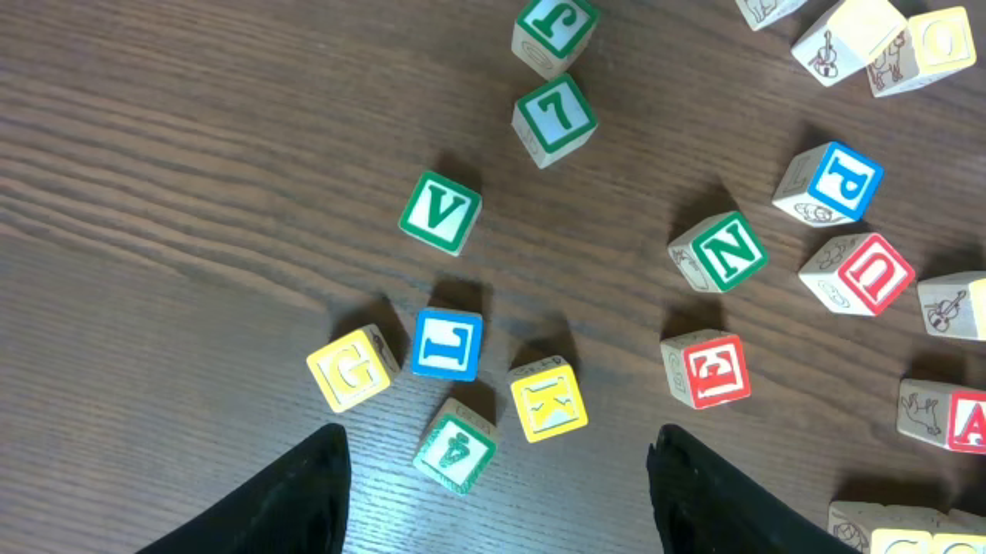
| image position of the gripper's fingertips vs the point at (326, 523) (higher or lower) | Higher. |
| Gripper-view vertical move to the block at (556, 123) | Up. |
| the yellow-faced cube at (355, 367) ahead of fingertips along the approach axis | 0.119 metres. |
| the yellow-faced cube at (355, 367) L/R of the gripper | Left. |
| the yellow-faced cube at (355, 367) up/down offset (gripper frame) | 0.067 metres down. |
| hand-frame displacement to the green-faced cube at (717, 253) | 0.105 metres right / 0.022 metres down / 0.148 metres forward. |
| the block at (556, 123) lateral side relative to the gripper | Right. |
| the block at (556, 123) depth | 0.236 metres. |
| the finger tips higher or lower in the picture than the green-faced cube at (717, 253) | Lower. |
